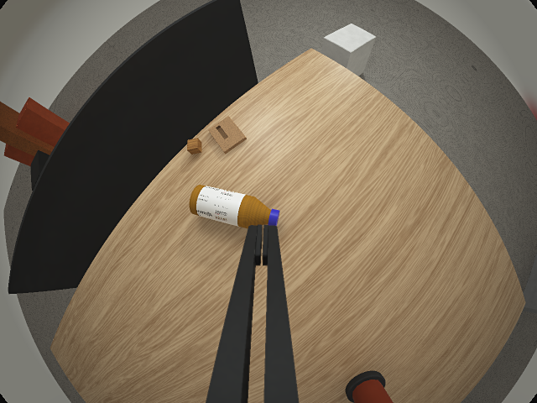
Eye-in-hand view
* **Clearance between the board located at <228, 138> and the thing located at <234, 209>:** 8.1cm
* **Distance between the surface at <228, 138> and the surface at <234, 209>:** 16.6cm
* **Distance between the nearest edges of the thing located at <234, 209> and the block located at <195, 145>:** 8.4cm
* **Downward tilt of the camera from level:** 78 deg
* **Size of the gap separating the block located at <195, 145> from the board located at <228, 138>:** 2.7cm
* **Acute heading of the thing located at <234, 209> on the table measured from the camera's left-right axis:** 14 deg
